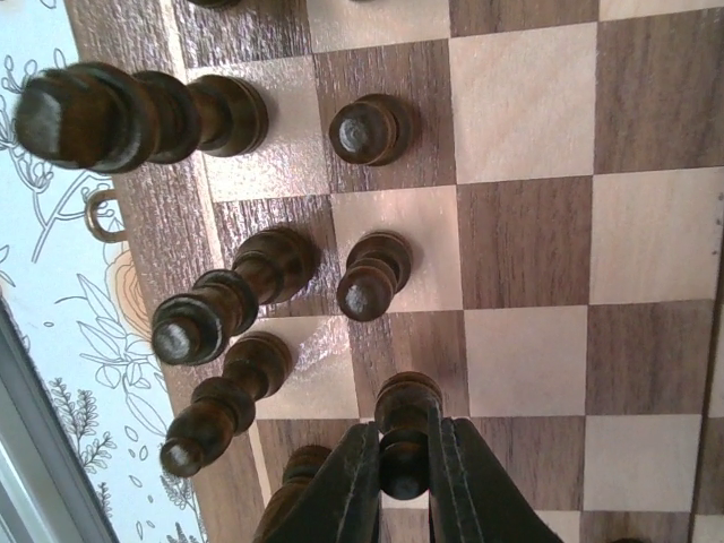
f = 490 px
**is the spot at pixel (360, 464) nearer to camera compared to the spot at pixel (261, 57)
[A] Yes [B] No**
A

**From the camera, how far is the spot at pixel (496, 248)?
[A] 43.4cm [B] 11.2cm [C] 22.0cm**
B

**Depth ordering question: the spot at pixel (241, 484) in front of the spot at pixel (559, 131) relative to the camera?
[A] No [B] Yes**
A

**Could you estimate how far the spot at pixel (1, 282) is from the camera?
[A] 3.6cm [B] 17.1cm [C] 7.9cm [D] 37.4cm**
B

**Is the spot at pixel (227, 464) less than 20cm out from the lens?
[A] No [B] Yes**
B

